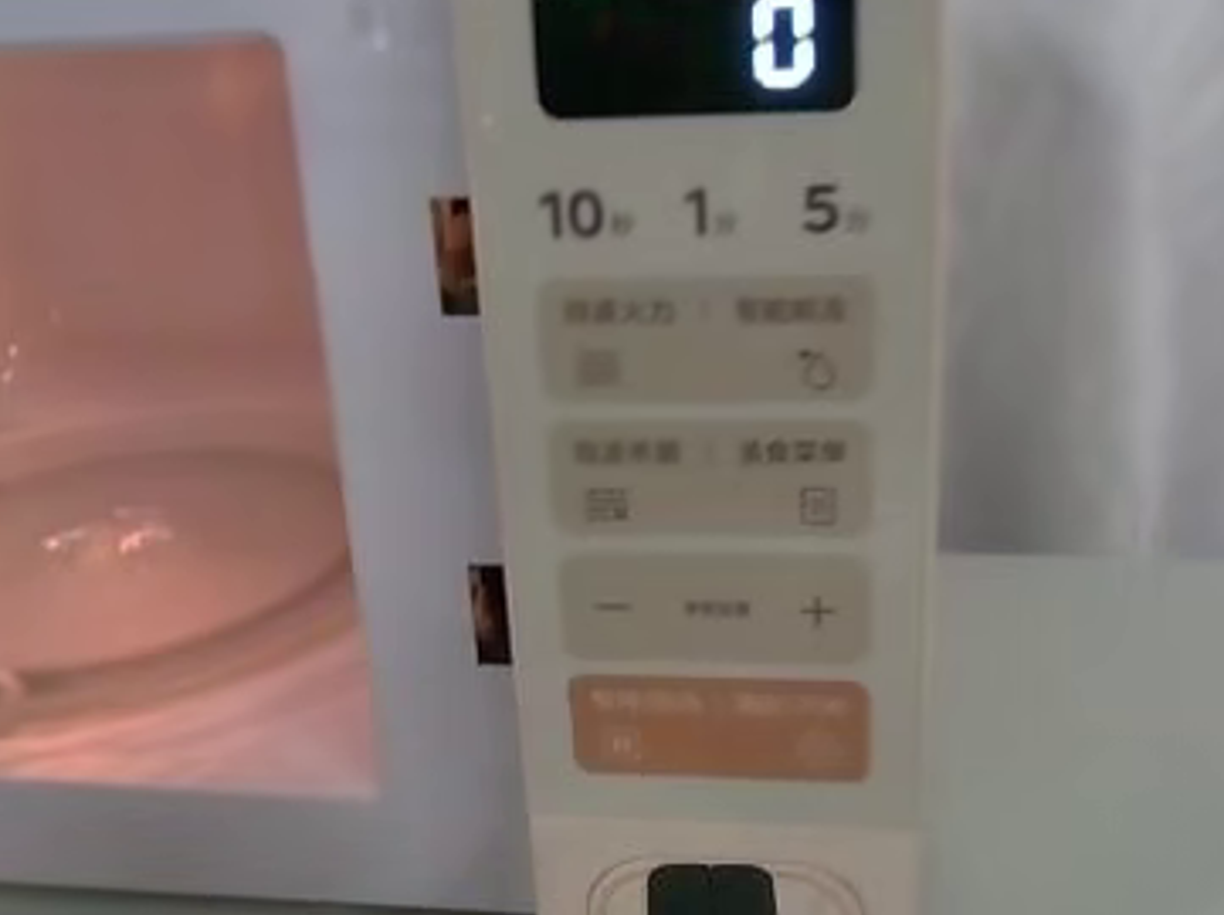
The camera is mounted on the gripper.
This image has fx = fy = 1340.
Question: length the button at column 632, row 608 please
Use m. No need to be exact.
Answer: 0.06 meters

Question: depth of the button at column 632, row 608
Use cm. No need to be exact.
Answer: 25 centimeters

